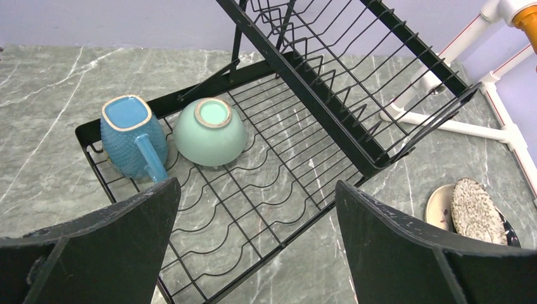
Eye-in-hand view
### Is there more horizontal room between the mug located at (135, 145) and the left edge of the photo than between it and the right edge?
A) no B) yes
A)

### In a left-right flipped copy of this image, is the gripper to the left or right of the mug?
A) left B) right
A)

